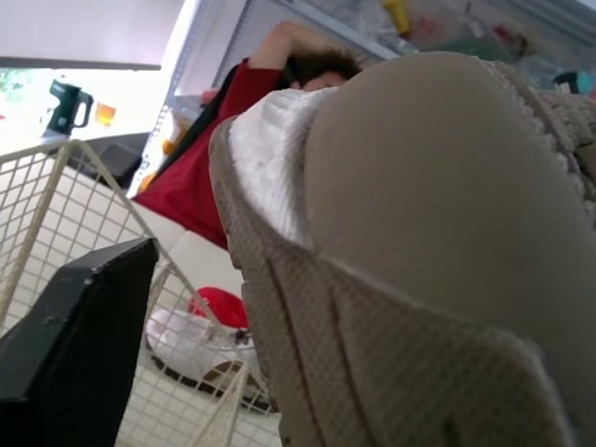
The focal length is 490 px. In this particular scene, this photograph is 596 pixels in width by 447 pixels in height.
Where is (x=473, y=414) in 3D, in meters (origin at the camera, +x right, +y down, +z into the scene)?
(0.028, 0.031, 0.080)

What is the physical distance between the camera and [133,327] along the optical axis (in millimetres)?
86

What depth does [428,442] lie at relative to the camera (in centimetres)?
8.2

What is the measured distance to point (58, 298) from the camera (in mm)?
70

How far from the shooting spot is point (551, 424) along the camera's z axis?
0.252 ft

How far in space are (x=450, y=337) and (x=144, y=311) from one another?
0.178 ft

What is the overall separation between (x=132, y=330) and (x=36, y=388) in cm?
2.7

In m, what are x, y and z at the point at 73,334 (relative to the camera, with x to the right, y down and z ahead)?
(-0.030, 0.015, 0.065)

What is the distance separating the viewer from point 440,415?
0.269 ft

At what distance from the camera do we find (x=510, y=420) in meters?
0.079

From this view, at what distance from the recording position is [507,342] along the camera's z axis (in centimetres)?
7.9

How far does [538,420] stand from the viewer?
0.077 meters

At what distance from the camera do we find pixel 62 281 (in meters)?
0.074

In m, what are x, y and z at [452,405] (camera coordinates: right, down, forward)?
(0.025, 0.030, 0.081)

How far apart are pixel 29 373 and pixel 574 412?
80mm
